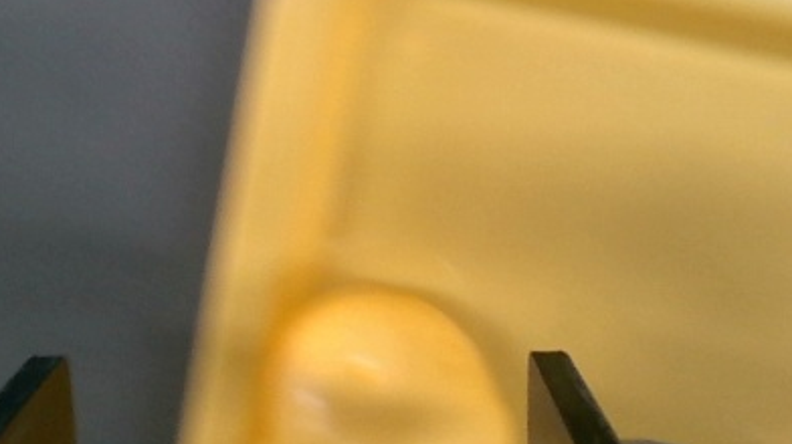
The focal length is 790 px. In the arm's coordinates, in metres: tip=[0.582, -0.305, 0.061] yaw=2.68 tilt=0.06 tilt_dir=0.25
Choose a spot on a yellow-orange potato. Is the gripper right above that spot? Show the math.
Yellow-orange potato: pixel (366, 432)
Where the gripper would land: (319, 328)
Gap right in the picture ≈ 0.012 m
Gap up in the picture ≈ -0.024 m
Picture right, in the arm's axes = (cos(yaw), sin(yaw)) = (cos(2.68), sin(2.68)) = (-0.895, 0.445)
Picture up, in the arm's axes = (-sin(yaw), cos(yaw)) = (-0.445, -0.895)
Move = gap right · picture right + gap up · picture up = 0.012 · (-0.895, 0.445) + (-0.024) · (-0.445, -0.895) = (0.000, 0.027) m
Target = tip + move = (0.582, -0.305) + (0.000, 0.027) = (0.582, -0.278) m
Length of the move = √(0.000² + 0.027²) = 0.027 m
Lined up (within 0.02 m)? 0.027 ≥ 0.02, so no
